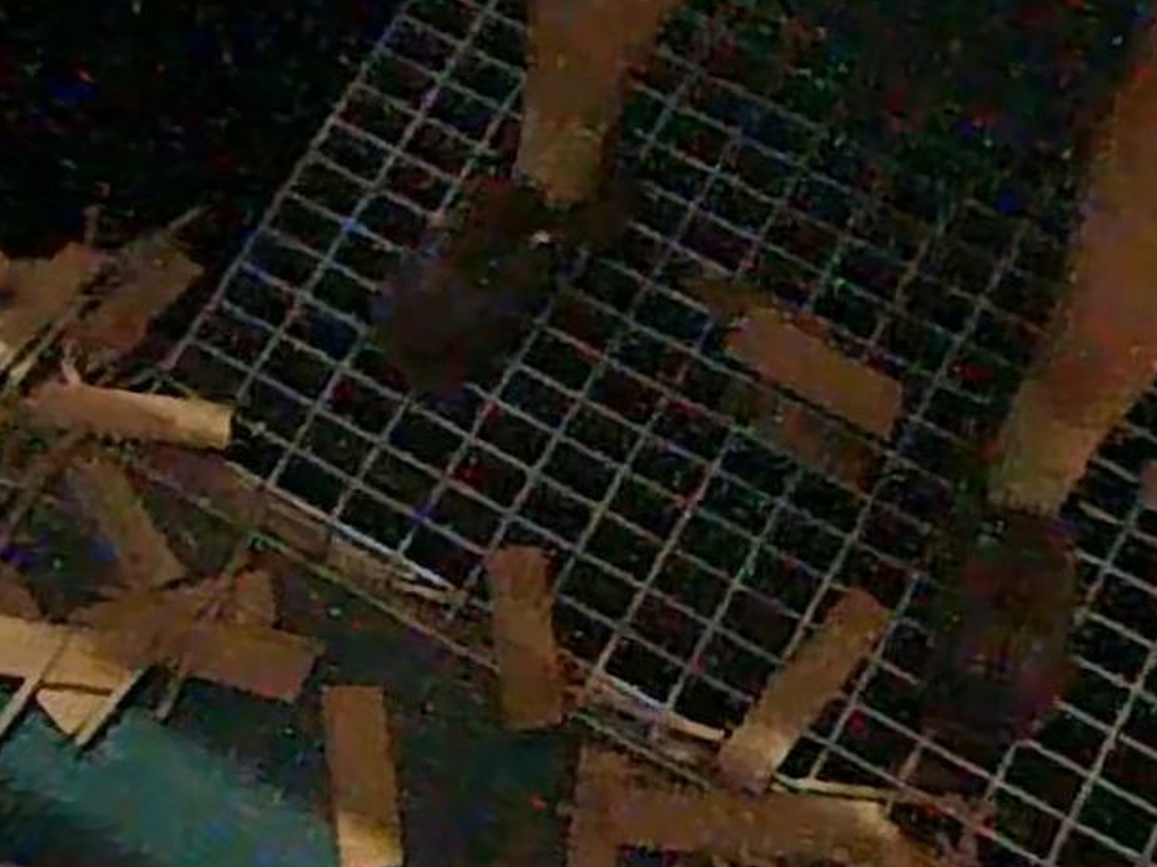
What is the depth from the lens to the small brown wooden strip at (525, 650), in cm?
108.6
